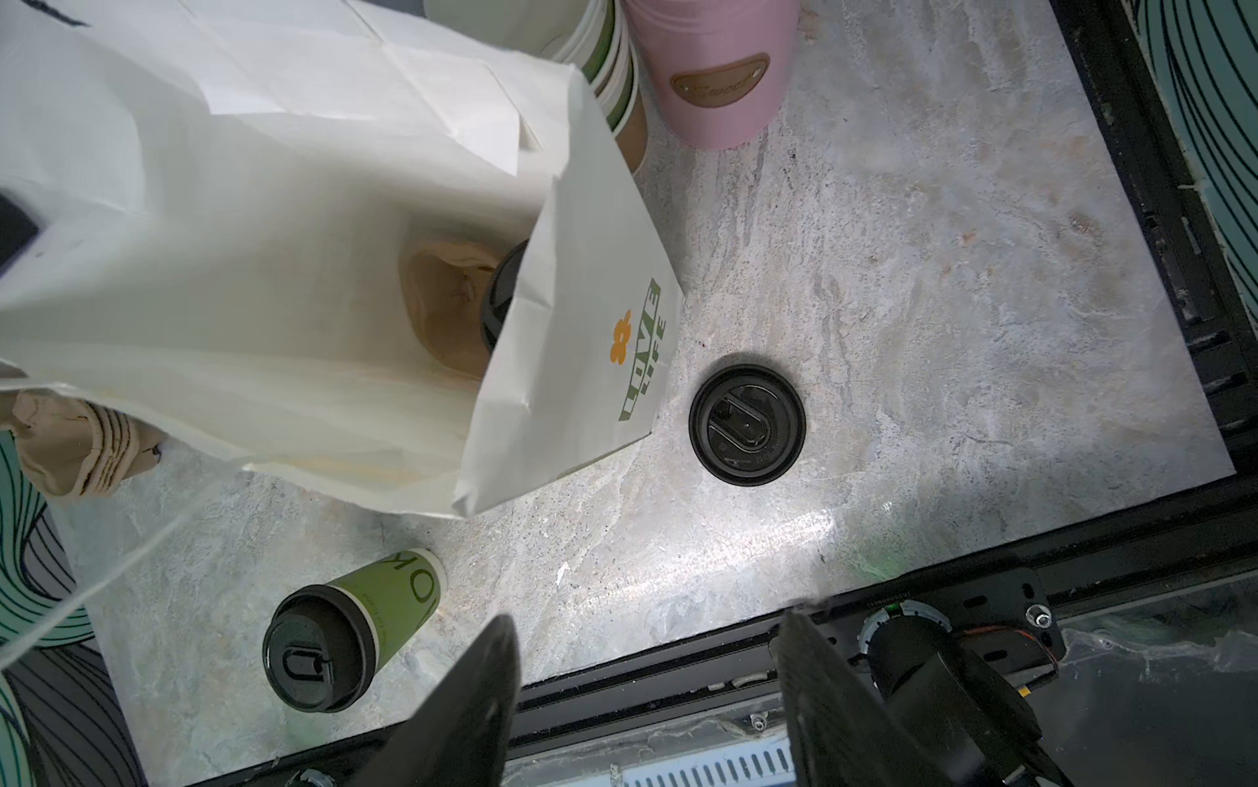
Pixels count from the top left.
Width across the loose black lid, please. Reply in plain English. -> The width of the loose black lid is 9 cm.
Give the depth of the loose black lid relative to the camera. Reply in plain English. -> The loose black lid sits 33 cm from the camera.
